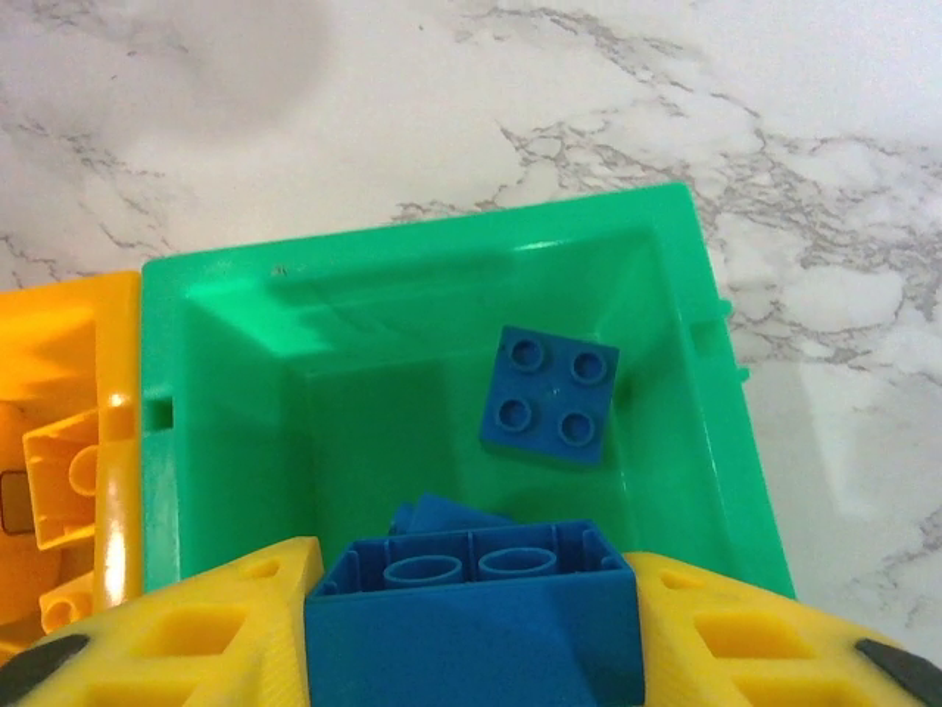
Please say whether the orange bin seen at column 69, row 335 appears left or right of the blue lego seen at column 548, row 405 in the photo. Left
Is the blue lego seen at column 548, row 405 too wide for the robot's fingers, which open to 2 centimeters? Yep
